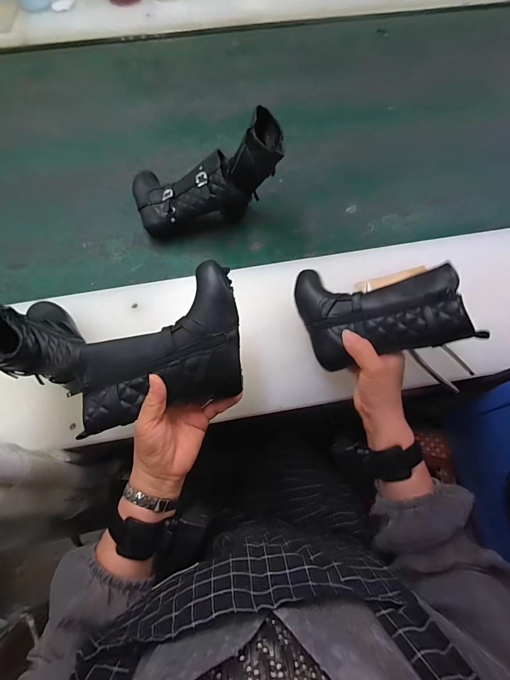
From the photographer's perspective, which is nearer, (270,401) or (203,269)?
(203,269)

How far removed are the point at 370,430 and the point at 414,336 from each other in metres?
0.12

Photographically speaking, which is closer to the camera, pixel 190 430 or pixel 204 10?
pixel 190 430

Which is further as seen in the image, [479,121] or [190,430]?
[479,121]

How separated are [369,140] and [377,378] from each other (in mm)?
663

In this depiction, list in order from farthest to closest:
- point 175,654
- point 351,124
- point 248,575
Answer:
point 351,124, point 248,575, point 175,654

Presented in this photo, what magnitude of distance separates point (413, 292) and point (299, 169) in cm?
47.4

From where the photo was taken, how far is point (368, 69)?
887 millimetres

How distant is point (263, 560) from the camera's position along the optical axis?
27.2 cm

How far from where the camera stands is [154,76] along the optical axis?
84.6cm

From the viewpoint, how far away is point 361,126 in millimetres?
793

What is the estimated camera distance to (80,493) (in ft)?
1.61

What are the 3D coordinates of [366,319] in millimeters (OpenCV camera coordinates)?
(136, -25, 397)

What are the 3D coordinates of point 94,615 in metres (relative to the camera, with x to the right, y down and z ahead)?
(-0.148, 0.253, 0.301)

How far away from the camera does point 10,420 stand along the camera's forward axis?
47.7cm

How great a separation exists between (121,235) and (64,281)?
0.453ft

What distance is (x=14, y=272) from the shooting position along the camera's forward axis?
0.61 m

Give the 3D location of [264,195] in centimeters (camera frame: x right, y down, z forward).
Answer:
(2.0, -29.5, 66.7)

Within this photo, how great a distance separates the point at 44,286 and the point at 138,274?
170 mm

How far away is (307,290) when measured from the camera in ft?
1.47

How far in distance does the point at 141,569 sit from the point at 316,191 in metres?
0.70

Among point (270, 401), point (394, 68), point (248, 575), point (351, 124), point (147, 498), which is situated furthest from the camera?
point (394, 68)

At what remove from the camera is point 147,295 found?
0.54m
